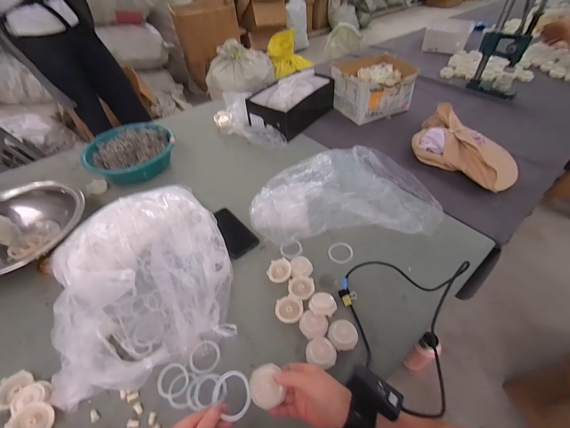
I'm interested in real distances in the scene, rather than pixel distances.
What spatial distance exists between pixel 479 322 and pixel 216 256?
1.217 meters

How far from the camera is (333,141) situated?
1.068 meters

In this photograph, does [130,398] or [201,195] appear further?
[201,195]

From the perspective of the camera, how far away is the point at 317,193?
0.665m

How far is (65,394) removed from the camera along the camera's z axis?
1.470 feet

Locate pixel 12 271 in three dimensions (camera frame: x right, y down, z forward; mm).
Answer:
(-613, 130, 642)

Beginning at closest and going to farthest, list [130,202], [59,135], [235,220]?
[130,202] < [235,220] < [59,135]

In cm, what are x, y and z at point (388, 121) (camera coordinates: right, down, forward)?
(40.2, -35.3, 102.5)

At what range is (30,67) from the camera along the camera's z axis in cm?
150.7

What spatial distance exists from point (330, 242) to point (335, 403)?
0.359m

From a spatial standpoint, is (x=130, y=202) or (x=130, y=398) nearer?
(x=130, y=398)

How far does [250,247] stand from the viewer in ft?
2.173

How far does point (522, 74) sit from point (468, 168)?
888 millimetres

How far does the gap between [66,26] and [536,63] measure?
234.5cm

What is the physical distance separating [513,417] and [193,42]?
10.196ft

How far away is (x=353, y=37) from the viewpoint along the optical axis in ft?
6.893

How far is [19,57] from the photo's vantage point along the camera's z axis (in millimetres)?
1462

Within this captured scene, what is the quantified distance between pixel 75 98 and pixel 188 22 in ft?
3.949

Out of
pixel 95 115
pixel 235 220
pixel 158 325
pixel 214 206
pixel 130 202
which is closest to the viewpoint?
pixel 158 325

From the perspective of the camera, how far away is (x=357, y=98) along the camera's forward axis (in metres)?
0.975

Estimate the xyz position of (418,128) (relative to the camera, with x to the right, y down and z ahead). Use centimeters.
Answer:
(51.5, -32.6, 102.4)

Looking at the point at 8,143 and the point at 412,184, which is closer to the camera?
the point at 412,184

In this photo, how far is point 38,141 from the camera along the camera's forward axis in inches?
79.01
